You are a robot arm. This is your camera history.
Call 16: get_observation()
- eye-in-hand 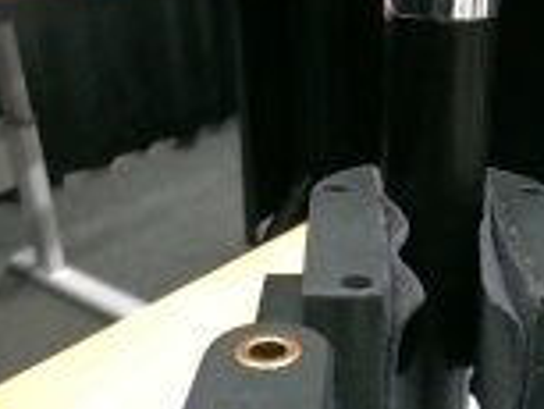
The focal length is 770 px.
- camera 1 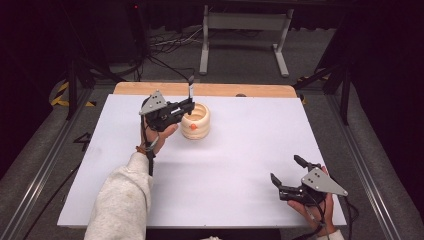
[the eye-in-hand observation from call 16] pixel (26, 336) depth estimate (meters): 1.67
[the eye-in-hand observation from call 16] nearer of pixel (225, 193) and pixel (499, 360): pixel (499, 360)
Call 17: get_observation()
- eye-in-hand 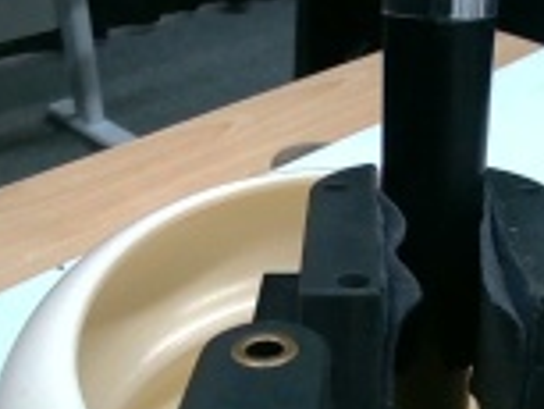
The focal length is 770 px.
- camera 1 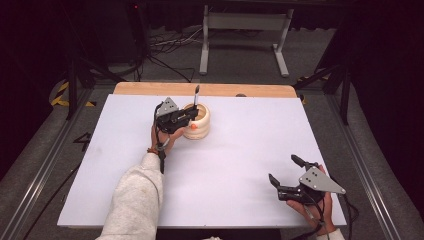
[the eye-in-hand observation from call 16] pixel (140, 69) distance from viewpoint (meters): 2.53
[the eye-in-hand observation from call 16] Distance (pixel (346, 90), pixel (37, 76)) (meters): 1.32
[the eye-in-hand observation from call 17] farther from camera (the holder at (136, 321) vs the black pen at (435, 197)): holder
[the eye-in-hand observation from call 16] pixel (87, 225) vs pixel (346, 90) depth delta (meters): 0.97
